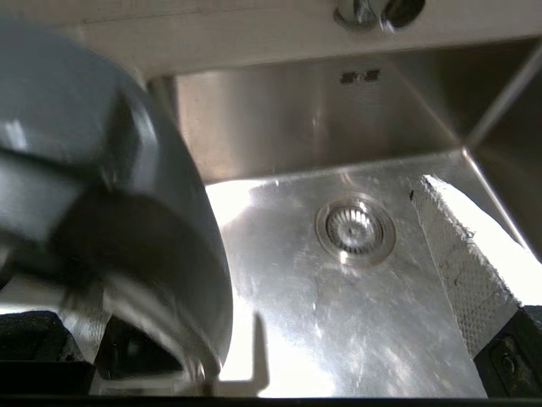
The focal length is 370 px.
I'd like the distance from the camera to the surface at (320, 279). No need to be exact. Say it as you would aloud.
Five hundred fourteen millimetres
Give me the depth of the surface at (495, 28). No need to be exact. Say it as you would aloud.
Four hundred seventy-four millimetres
distance from camera to the surface at (508, 126)? No need to be exact. Say it as you would aloud.
Five hundred sixty-six millimetres
How far from the camera would you say the surface at (183, 112) is? No need to be exact. Say it as you would aloud.
Four hundred thirty-two millimetres
